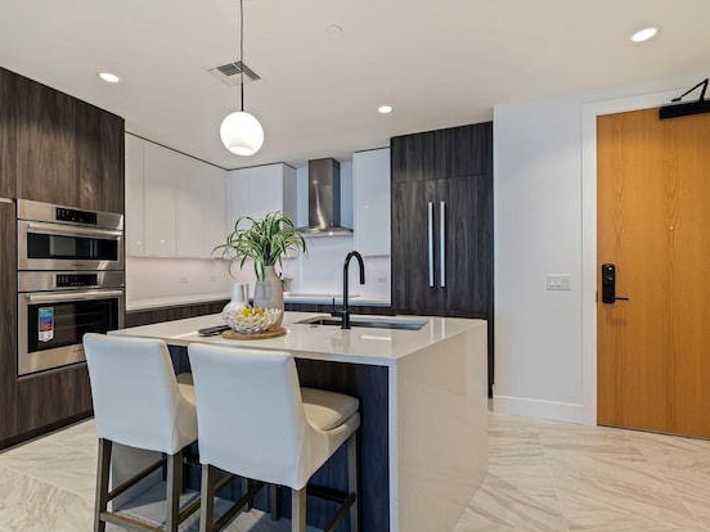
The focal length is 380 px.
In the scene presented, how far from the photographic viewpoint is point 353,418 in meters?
1.47

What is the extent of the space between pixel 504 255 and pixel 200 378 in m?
2.65

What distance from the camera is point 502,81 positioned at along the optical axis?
273 cm

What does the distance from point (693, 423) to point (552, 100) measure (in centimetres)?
255

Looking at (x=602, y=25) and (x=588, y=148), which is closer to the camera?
(x=602, y=25)

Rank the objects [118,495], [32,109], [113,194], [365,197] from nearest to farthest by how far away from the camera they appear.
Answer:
1. [118,495]
2. [32,109]
3. [113,194]
4. [365,197]

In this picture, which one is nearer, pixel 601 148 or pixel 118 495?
pixel 118 495

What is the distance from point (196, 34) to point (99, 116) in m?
1.55

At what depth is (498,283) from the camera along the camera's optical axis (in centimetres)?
321

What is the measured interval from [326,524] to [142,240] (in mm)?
3094

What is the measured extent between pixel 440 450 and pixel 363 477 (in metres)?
0.35

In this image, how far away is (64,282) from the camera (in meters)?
2.74

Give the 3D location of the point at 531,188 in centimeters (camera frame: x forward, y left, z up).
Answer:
(307, -142, 63)

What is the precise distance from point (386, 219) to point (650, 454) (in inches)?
111

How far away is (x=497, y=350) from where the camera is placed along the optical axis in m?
3.21

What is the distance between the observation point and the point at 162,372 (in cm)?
138

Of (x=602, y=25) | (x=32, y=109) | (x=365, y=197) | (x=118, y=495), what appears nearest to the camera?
(x=118, y=495)

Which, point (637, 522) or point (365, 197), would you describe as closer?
point (637, 522)

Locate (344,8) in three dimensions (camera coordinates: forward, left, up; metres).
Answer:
(1.90, 0.06, 1.30)

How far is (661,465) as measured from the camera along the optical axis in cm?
232

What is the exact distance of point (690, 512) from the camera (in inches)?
74.3

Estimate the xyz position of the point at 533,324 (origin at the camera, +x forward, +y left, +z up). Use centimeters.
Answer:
(309, -144, -48)

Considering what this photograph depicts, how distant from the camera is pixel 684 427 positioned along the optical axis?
2703 millimetres
